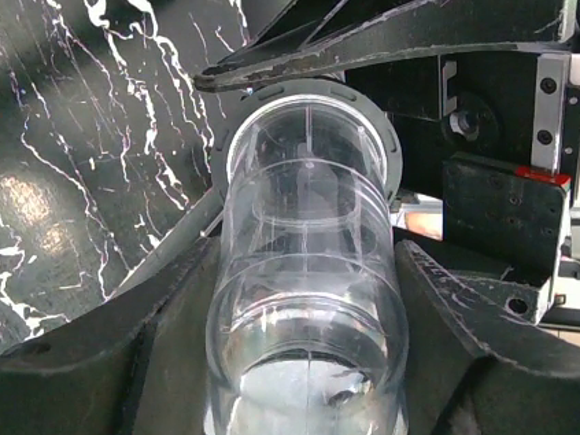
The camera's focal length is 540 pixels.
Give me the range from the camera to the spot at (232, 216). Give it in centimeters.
14.3 centimeters
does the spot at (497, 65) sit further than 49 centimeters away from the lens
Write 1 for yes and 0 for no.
0
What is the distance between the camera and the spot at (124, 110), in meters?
0.406 meters
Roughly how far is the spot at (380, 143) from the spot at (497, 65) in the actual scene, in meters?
0.062 meters
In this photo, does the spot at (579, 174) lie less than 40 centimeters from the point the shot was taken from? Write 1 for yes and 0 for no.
1
